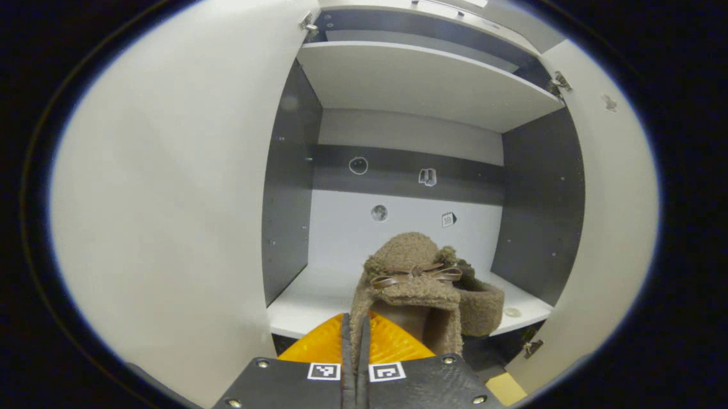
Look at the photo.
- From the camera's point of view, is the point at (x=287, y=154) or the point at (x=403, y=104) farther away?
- The point at (x=403, y=104)
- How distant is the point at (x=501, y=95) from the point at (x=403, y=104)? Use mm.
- 237 mm
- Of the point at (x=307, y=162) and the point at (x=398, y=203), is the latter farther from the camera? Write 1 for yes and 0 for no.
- 1
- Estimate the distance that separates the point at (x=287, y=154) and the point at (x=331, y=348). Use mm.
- 298 mm
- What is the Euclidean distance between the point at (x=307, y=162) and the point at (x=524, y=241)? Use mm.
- 544 mm
